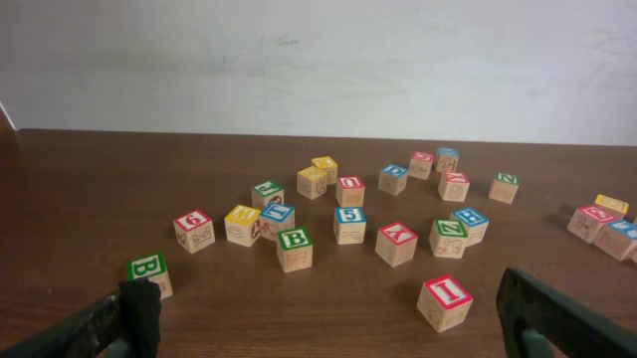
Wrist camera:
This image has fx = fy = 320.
**lateral offset of the red-lettered cube located at (589, 219) from the gripper fingers in cm?**
31.7 centimetres to the right.

**How far in front of the tool tip does the red-lettered cube located at (589, 219) sit along the gripper's pointing direction, ignoring sideways offset in cm?**
24.6 centimetres.

